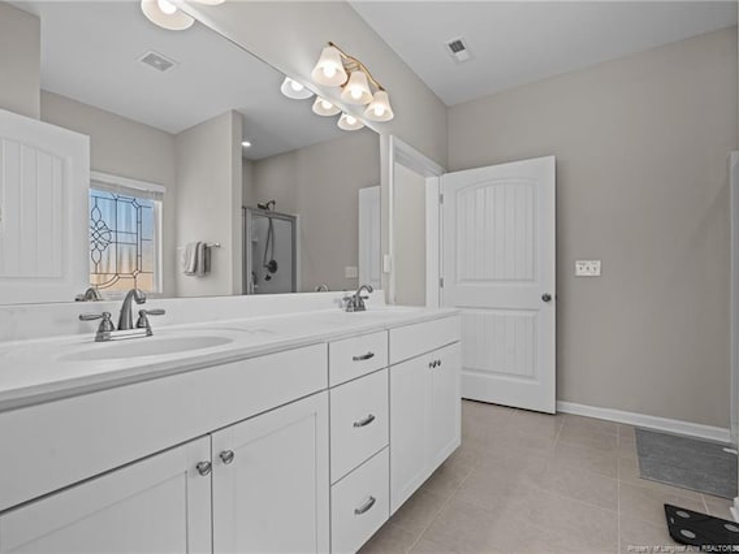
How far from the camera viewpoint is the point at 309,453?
1.12 meters

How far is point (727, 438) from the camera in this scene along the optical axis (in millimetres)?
2504

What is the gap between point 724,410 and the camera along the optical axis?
2535 millimetres

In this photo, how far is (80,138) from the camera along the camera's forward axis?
1.13 m

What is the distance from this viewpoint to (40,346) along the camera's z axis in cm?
94

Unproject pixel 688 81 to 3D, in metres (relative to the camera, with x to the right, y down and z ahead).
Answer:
(2.07, -1.27, 2.66)

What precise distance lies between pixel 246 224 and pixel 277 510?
1.10 meters

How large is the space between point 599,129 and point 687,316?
141cm

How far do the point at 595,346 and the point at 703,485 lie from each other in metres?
1.10

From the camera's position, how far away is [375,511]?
1.41 metres

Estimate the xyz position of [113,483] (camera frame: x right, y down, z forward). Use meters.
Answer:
(-0.46, 0.37, 0.69)

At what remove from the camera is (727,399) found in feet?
8.27

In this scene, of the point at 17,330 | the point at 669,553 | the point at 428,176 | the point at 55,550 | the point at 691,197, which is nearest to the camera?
the point at 55,550

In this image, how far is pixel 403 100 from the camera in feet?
9.26

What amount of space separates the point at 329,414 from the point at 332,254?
42.4 inches

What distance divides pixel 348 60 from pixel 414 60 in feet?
2.94

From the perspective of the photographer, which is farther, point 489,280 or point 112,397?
point 489,280

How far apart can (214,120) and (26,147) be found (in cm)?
65

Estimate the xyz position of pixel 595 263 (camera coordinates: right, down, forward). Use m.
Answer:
(1.63, -0.10, 2.94)

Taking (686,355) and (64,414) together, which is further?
(686,355)

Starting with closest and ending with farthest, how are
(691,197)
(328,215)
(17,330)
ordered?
(17,330), (328,215), (691,197)

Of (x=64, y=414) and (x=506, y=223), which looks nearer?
(x=64, y=414)

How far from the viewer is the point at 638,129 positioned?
2.80m
